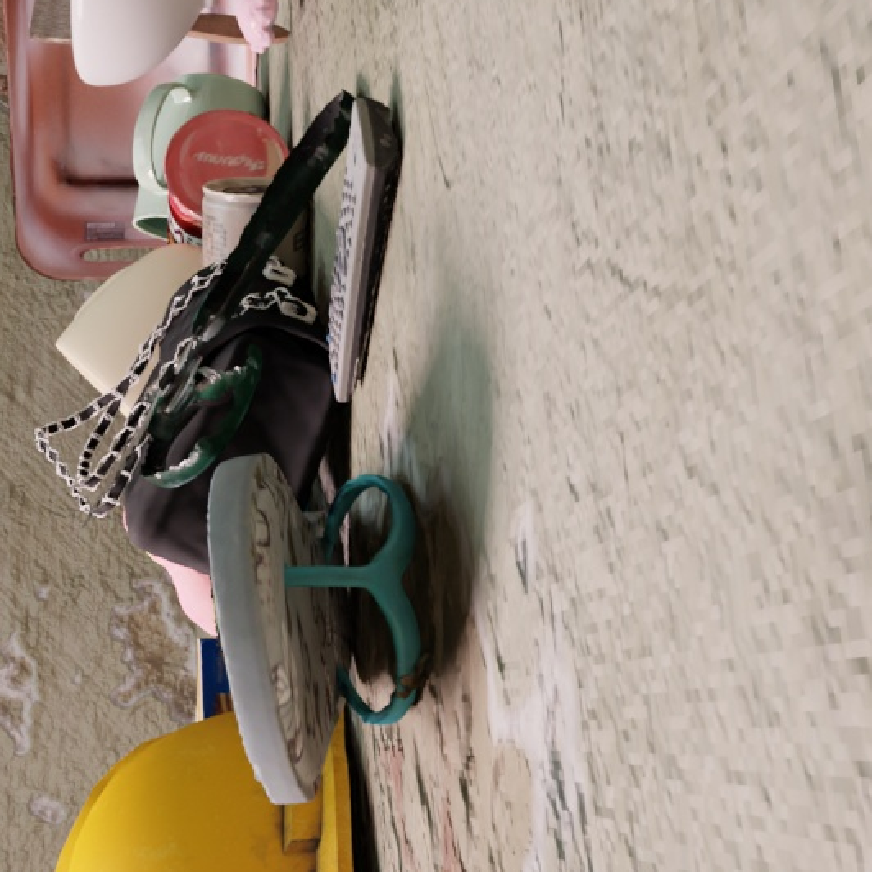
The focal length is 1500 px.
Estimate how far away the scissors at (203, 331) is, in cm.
52.5
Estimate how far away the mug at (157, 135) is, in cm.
99.2
